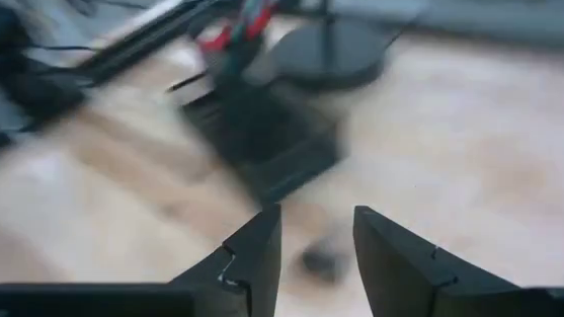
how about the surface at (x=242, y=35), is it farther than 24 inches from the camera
no
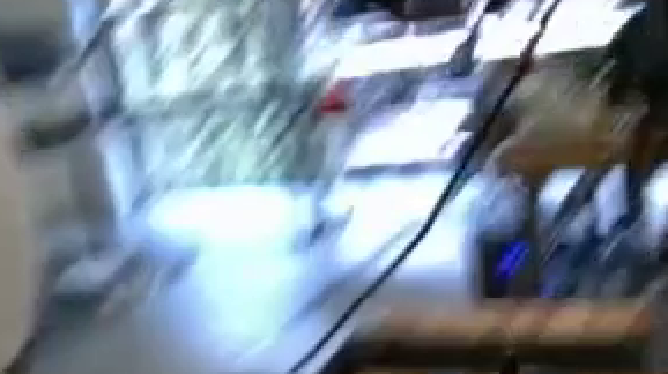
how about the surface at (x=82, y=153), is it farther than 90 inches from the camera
yes
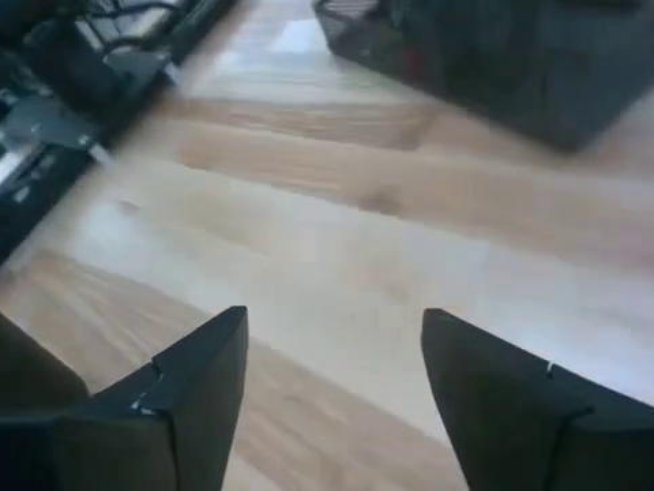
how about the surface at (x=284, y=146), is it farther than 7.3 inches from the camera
yes
